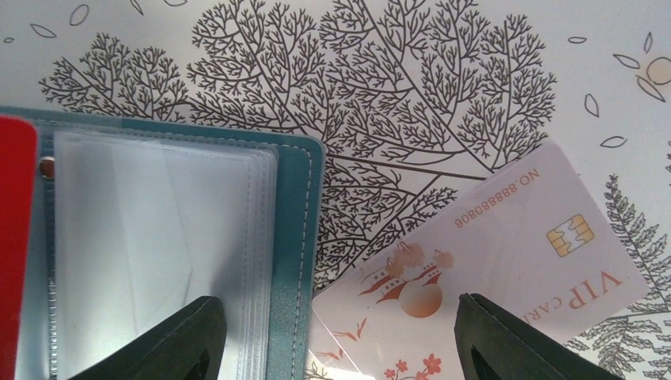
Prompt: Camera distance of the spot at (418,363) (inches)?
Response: around 4.2 inches

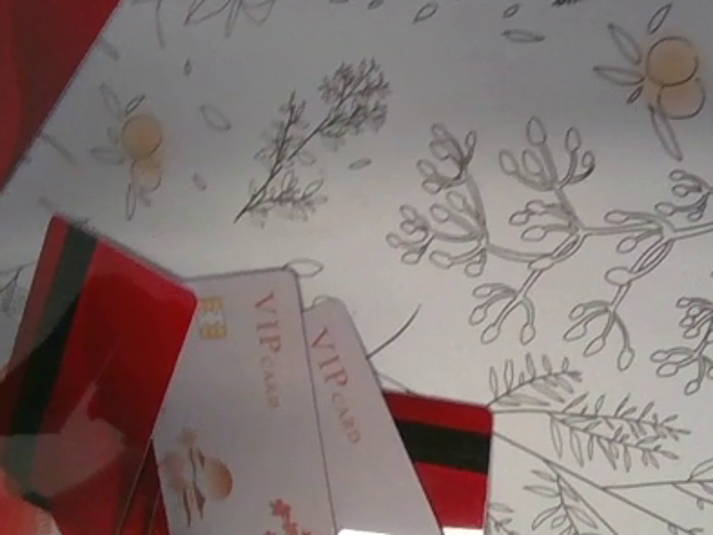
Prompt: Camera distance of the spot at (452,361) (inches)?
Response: around 7.6 inches

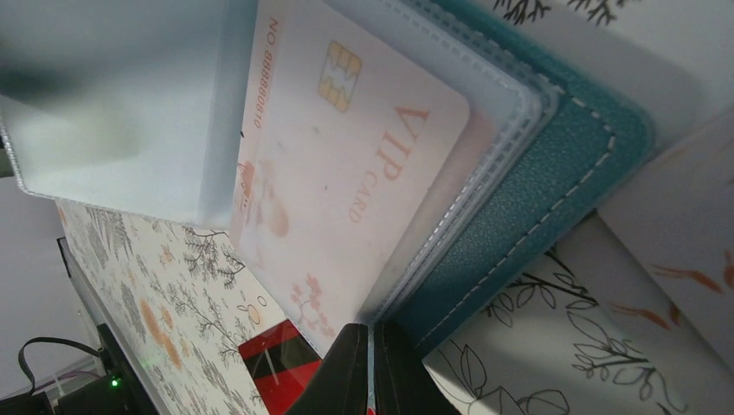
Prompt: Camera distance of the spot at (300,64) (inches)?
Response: around 3.0 inches

